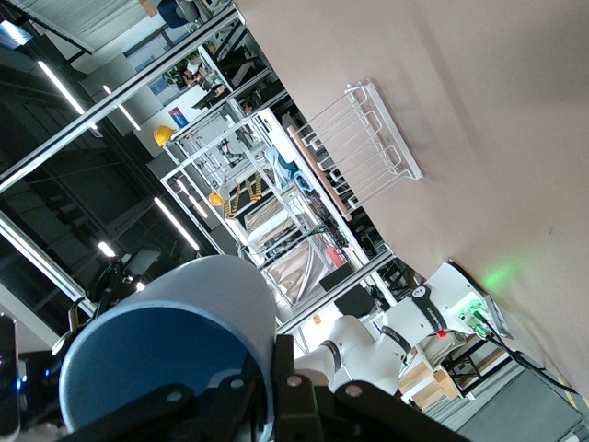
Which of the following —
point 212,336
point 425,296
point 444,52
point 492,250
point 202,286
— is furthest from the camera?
point 425,296

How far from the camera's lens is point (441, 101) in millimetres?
537

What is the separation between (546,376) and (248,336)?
102.7cm

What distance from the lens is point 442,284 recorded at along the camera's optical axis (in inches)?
36.88

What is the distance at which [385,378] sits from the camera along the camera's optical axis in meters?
0.85

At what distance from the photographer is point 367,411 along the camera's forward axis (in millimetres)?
99

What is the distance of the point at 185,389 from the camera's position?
11.3cm

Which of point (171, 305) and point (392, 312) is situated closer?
point (171, 305)

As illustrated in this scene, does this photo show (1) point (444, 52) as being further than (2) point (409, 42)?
No

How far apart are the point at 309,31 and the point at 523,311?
0.79m

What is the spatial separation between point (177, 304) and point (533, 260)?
638 millimetres

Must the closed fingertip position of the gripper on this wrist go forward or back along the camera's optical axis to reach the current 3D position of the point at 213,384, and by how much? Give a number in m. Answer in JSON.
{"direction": "forward", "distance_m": 0.037}

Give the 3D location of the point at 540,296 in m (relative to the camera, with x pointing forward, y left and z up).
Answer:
(0.650, -0.449, -0.136)

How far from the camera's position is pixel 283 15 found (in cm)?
91.5

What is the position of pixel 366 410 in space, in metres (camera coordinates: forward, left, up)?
(0.100, -0.020, -0.053)

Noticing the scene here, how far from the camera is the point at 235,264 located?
0.19m

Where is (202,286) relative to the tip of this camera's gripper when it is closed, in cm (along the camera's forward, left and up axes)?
(-1.6, 2.8, 3.3)

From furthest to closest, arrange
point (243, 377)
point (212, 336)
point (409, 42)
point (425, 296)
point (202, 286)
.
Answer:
point (425, 296), point (409, 42), point (212, 336), point (202, 286), point (243, 377)

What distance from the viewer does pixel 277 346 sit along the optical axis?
0.15m

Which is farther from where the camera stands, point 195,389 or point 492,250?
point 492,250

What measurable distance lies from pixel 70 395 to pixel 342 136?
3.600 feet

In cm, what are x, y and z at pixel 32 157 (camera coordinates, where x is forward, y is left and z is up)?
(150.2, 112.5, 27.9)

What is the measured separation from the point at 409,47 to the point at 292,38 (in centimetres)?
55.1

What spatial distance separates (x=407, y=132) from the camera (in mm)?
713

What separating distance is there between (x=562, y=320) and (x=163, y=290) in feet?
2.44

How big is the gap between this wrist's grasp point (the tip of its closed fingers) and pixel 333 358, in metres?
0.79

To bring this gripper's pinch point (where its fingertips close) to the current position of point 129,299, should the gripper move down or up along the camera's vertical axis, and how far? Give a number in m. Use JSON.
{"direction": "up", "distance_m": 0.028}
